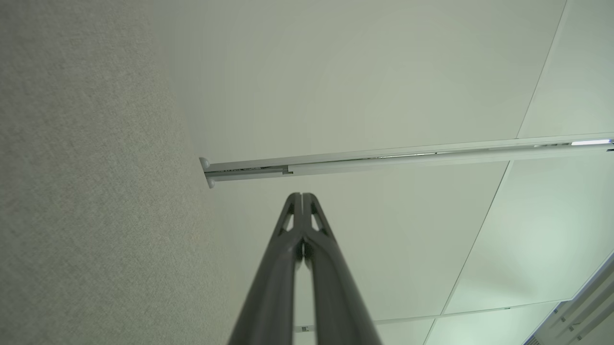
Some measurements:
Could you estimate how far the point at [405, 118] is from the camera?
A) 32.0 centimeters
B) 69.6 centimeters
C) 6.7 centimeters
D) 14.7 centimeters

B

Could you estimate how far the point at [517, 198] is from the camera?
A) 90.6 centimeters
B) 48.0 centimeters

A

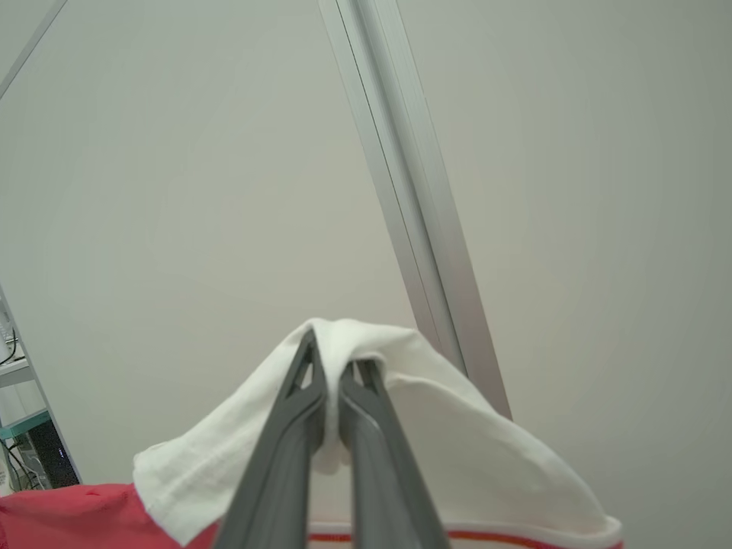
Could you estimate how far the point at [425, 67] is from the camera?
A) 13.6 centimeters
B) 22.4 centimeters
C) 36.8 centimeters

C

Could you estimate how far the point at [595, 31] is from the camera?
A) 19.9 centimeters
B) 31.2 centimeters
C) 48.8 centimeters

B

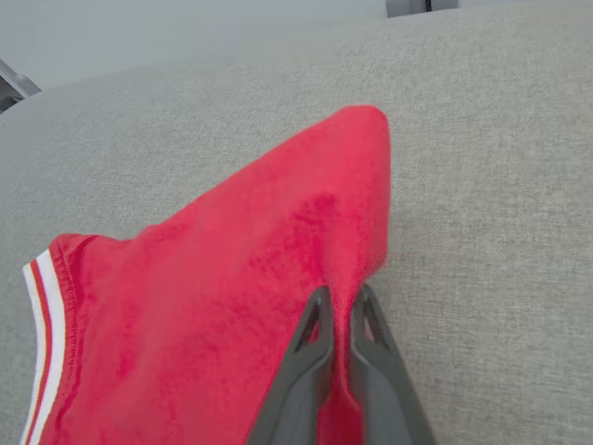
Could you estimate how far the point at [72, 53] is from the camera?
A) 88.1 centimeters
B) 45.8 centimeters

A

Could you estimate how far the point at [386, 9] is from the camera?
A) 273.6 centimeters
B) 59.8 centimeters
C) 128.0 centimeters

B

